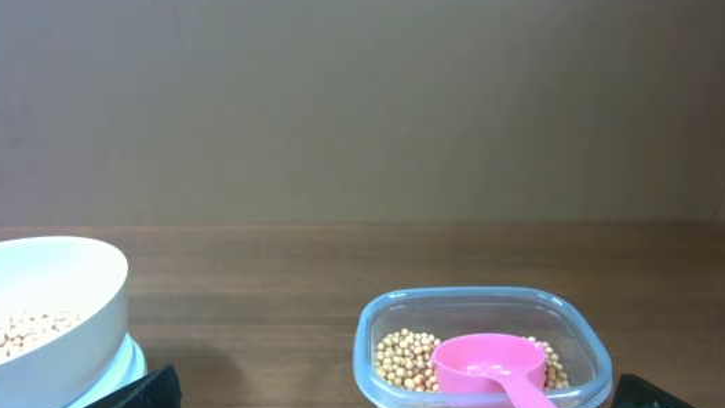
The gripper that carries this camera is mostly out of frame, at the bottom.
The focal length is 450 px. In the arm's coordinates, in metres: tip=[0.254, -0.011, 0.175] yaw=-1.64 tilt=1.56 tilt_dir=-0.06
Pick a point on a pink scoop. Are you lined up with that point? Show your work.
Pink scoop: at (478, 357)
Spot straight below the gripper: below the image
Gap right in the image: about 0.060 m
Gap up in the image: about 0.183 m
Image right, in the arm's axes = (cos(yaw), sin(yaw)) = (cos(-1.64), sin(-1.64)) = (-0.069, -0.998)
Image up, in the arm's axes = (-sin(yaw), cos(yaw)) = (0.998, -0.069)
Move = gap right * image right + gap up * image up = 0.060 * (-0.069, -0.998) + 0.183 * (0.998, -0.069) = (0.178, -0.073) m
Goal = tip + move = (0.254, -0.011) + (0.178, -0.073) = (0.432, -0.084) m
Distance to move = sqrt(0.178^2 + (-0.073)^2) = 0.192 m
Lined up (within 0.02 m)? 0.192 >= 0.02, so no
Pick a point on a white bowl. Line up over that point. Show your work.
White bowl: at (50, 273)
Spot straight below the gripper: below the image
Gap right in the image: about -0.273 m
Gap up in the image: about 0.227 m
Image right, in the arm's axes = (cos(yaw), sin(yaw)) = (cos(-1.64), sin(-1.64)) = (-0.069, -0.998)
Image up, in the arm's axes = (-sin(yaw), cos(yaw)) = (0.998, -0.069)
Move = gap right * image right + gap up * image up = -0.273 * (-0.069, -0.998) + 0.227 * (0.998, -0.069) = (0.245, 0.257) m
Goal = tip + move = (0.254, -0.011) + (0.245, 0.257) = (0.499, 0.246) m
Distance to move = sqrt(0.245^2 + 0.257^2) = 0.355 m
Already lined up (within 0.02 m)? 0.355 >= 0.02, so no
